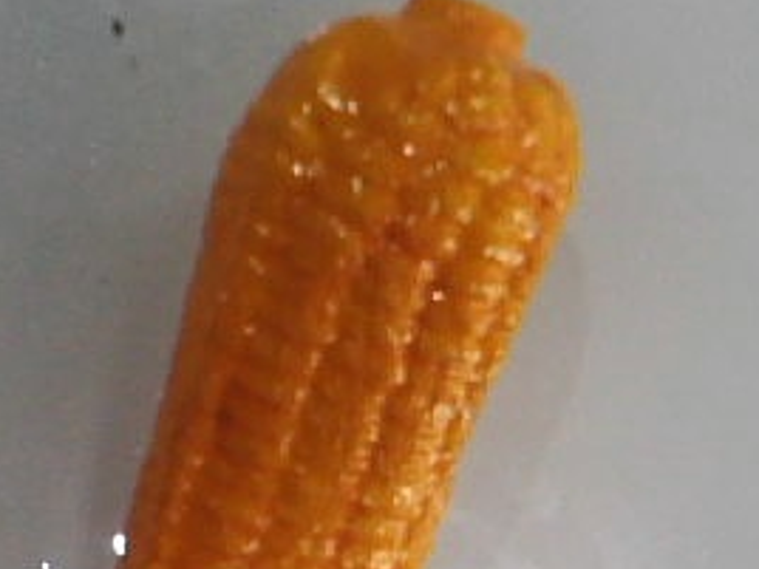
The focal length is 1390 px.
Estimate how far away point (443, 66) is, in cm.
17.1
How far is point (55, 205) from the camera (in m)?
0.215
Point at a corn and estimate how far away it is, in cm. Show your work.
Position in the image: (395, 185)
Edges: (162, 403), (441, 514)
Apparent size = √((441 − 162)² + (514 − 403)²) = 300 px
Actual size ≈ 3.9 cm
Depth = focal length × actual size ÷ apparent size = 1390 × 3.9 ÷ 300 = 18.1 cm
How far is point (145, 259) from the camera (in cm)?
21.5
